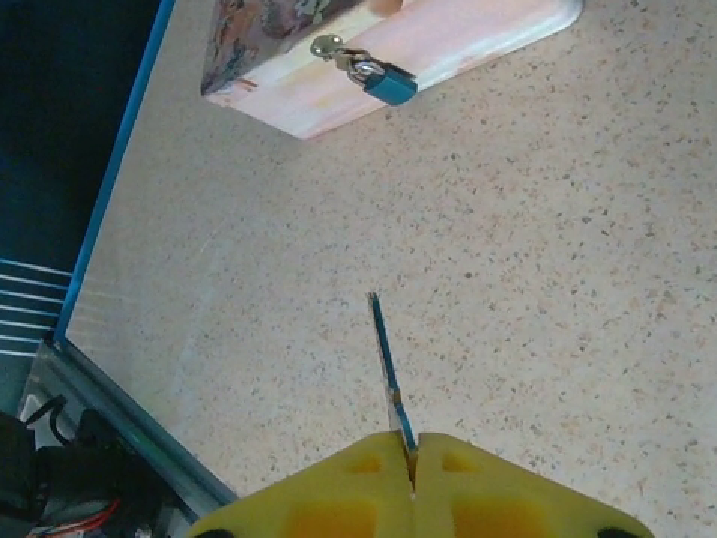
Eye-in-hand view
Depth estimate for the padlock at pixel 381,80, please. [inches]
13.8 in, roughly.

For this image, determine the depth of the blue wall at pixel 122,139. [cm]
Around 76.8 cm.

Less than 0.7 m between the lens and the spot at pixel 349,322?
Yes.

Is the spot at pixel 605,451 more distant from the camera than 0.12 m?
Yes.

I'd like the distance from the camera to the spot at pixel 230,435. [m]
It's 0.446 m away.

